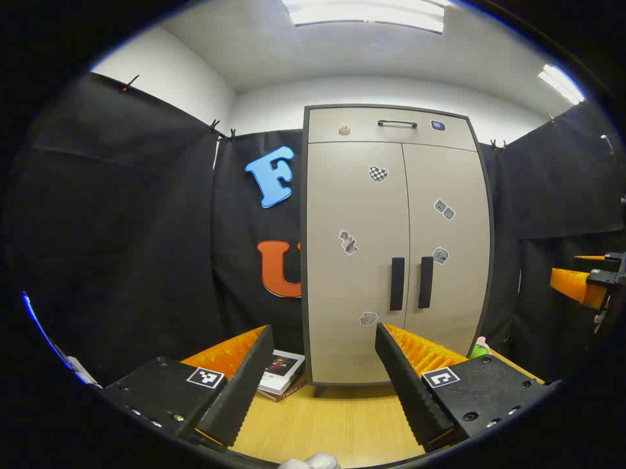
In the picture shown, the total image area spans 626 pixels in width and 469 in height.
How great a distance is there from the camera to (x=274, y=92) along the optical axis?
4.574 feet

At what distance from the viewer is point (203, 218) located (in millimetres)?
853

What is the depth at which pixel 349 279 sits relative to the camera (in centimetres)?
45.8

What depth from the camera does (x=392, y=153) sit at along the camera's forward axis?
0.454 m

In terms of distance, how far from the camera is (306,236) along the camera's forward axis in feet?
1.544

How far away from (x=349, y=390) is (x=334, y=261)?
0.542 meters

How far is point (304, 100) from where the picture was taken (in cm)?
135.0

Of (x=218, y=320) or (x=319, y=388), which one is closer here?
(x=319, y=388)

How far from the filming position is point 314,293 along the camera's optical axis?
1.533 ft

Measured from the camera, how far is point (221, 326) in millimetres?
871

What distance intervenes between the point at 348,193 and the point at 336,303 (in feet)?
0.959

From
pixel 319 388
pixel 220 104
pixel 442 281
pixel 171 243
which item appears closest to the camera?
pixel 442 281

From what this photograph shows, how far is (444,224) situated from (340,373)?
534 mm

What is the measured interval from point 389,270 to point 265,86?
199.2 cm

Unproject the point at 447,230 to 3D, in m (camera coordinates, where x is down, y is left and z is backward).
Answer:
(-0.013, -0.325, -0.433)

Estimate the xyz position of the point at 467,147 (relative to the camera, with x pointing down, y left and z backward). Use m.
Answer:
(-0.284, -0.425, -0.418)

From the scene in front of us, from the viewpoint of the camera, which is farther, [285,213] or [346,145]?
[285,213]

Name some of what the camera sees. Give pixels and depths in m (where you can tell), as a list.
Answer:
- drawer (394, 126): 0.452 m
- wood table (338, 423)
- book (281, 372): 0.555 m
- cabinet (394, 241): 0.449 m
- small green toy (479, 349)
